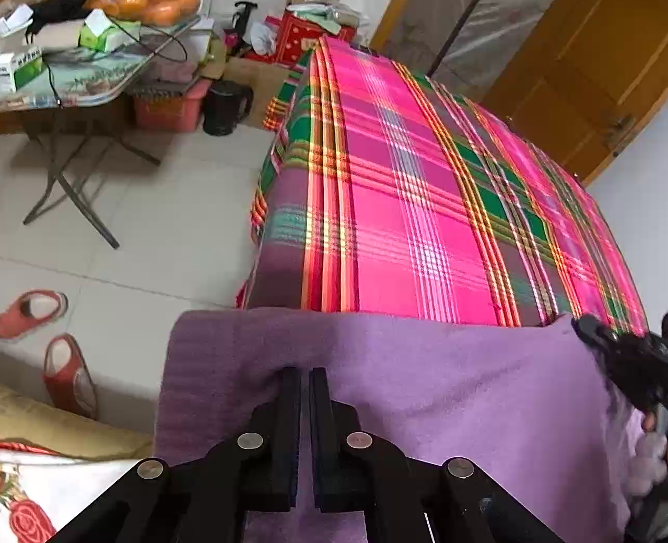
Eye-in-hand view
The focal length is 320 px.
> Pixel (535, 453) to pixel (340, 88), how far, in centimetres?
around 36.6 centimetres
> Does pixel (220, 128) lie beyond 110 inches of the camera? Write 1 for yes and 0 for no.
0
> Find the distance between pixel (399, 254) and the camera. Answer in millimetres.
around 202 millimetres
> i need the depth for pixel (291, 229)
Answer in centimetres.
around 18.0 centimetres
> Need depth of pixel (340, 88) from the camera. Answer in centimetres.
around 30.7 centimetres
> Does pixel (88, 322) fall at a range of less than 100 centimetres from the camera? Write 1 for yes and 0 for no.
1
